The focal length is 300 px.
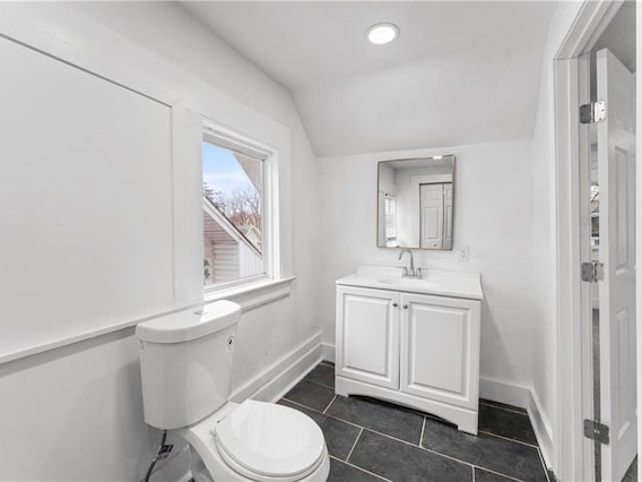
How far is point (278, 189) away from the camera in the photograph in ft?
7.04

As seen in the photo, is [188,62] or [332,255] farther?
[332,255]

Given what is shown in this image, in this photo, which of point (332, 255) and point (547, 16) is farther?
point (332, 255)

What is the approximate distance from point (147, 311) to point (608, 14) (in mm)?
2104

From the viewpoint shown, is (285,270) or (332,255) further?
(332,255)

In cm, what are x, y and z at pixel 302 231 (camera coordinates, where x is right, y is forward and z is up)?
(-16, 246, 8)

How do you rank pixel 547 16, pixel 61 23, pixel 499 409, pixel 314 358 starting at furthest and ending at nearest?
pixel 314 358 → pixel 499 409 → pixel 547 16 → pixel 61 23

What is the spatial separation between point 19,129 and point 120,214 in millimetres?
377

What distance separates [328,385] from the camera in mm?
2272

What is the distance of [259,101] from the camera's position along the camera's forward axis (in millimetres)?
1918

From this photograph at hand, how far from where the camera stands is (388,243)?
7.99 feet

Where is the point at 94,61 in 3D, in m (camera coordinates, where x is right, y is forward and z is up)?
(-0.82, 1.06, 0.65)

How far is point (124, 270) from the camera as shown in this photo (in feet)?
3.85

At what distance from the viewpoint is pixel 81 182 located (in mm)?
1043

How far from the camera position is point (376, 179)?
2.46 m

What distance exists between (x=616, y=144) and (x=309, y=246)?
193 centimetres

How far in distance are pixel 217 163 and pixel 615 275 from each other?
2.04m

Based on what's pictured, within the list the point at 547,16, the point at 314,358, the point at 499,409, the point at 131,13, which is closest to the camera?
the point at 131,13

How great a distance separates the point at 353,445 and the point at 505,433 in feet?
2.96

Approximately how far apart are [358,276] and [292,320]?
0.64 meters

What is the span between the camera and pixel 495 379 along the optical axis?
6.89 feet

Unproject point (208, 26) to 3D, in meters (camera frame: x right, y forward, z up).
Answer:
(-0.58, 1.53, 1.11)

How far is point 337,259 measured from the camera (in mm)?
2639
